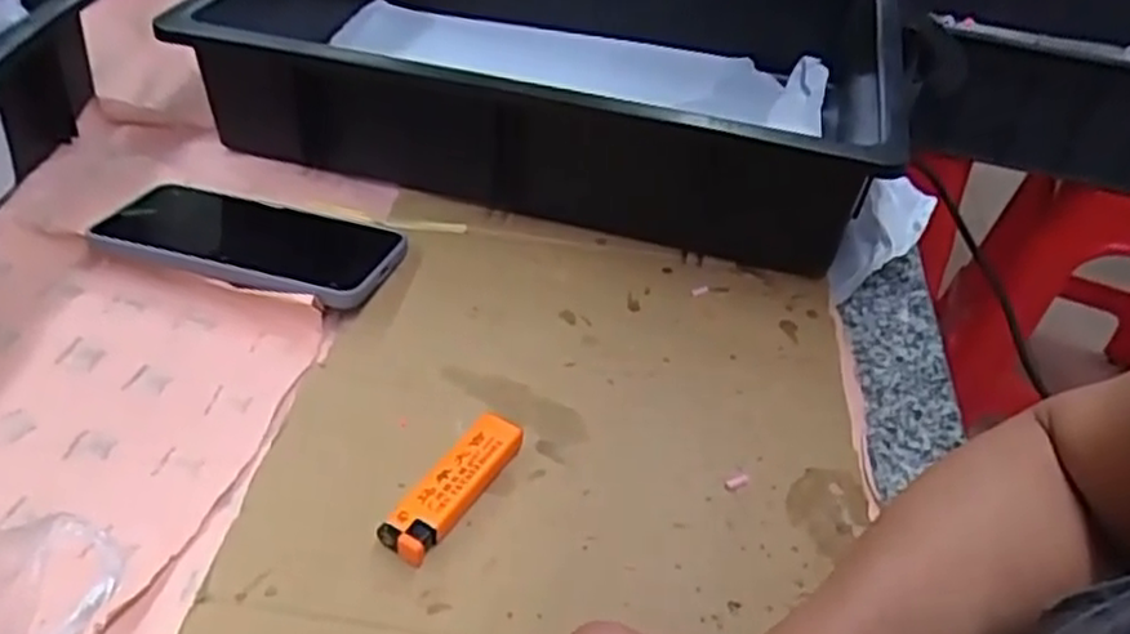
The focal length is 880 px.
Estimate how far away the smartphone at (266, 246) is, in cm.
49.8
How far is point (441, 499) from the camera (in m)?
0.382
